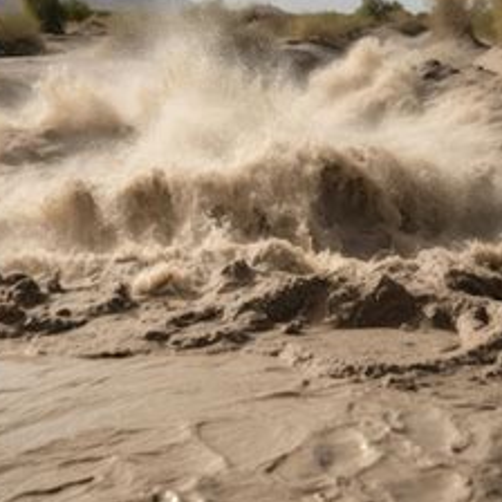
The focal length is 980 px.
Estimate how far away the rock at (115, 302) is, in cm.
649.6
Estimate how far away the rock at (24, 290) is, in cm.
662.1
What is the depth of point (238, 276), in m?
6.809
